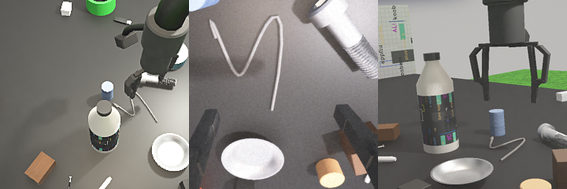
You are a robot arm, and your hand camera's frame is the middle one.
Comparing the bolt at pixel (346, 31) and the bowl at pixel (253, 158), the more distant object is the bowl.
Checking the spot at (293, 179) against the spot at (233, 99), the one with less depth is the spot at (233, 99).
Of the pair the spot at (314, 143) and the spot at (204, 103), the one farther out is the spot at (314, 143).
The segment joining the spot at (233, 99) and the bolt at pixel (346, 31) has a length of 140 mm.
